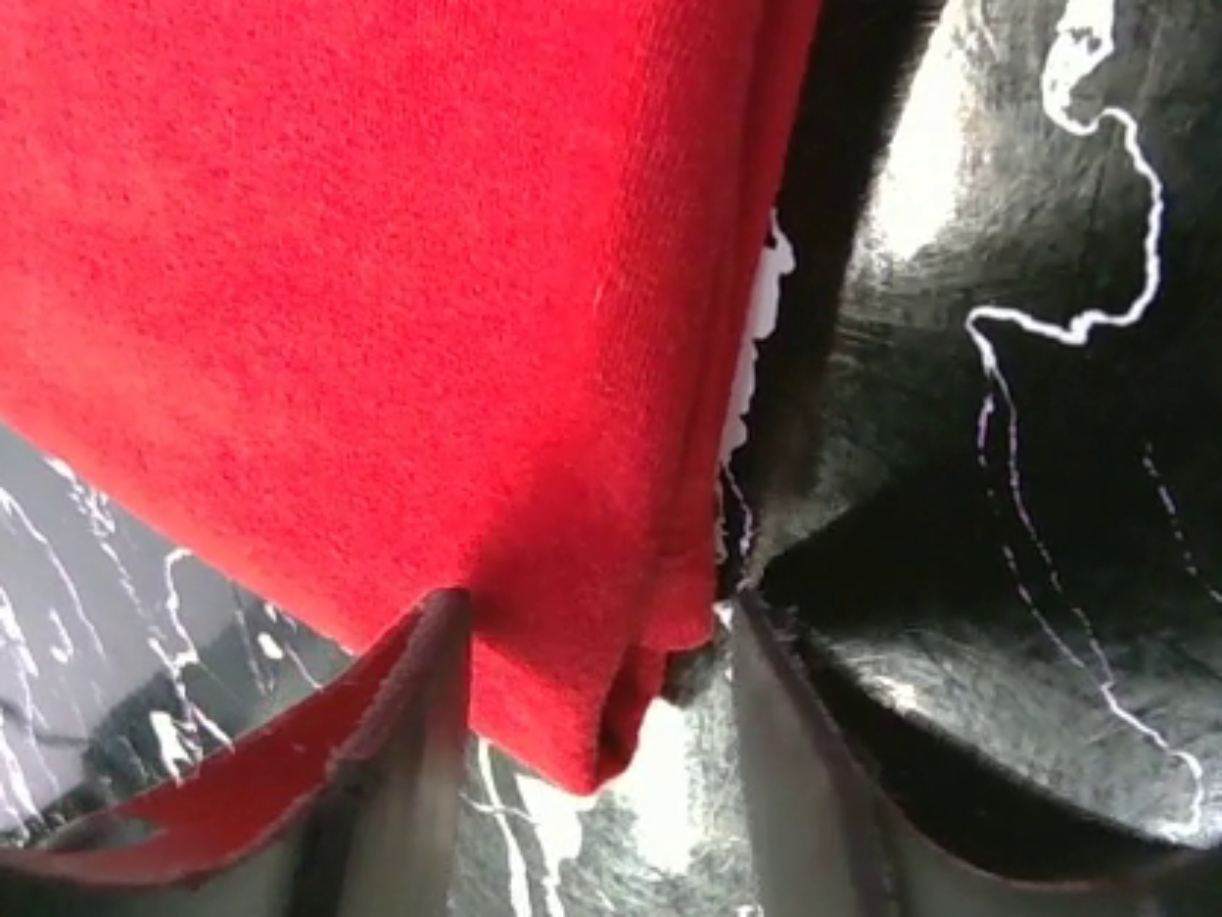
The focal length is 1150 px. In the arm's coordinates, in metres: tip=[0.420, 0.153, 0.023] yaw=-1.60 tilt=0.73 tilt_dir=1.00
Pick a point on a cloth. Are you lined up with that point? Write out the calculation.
Cloth: pixel (251, 130)
Spot straight below the gripper: (597, 612)
Error right in the image ≈ -0.047 m
Error up in the image ≈ 0.057 m
Image right, in the arm's axes = (cos(yaw), sin(yaw)) = (cos(-1.60), sin(-1.60)) = (-0.029, -1.000)
Image up, in the arm's axes = (-sin(yaw), cos(yaw)) = (1.000, -0.029)
Move = error right × image right + error up × image up = -0.047 × (-0.029, -1.000) + 0.057 × (1.000, -0.029) = (0.058, 0.045) m
Goal = tip + move = (0.420, 0.153) + (0.058, 0.045) = (0.478, 0.198) m
Length of the move = √(0.058² + 0.045²) = 0.073 m
Lined up (within 0.02 m)? 0.073 ≥ 0.02, so no
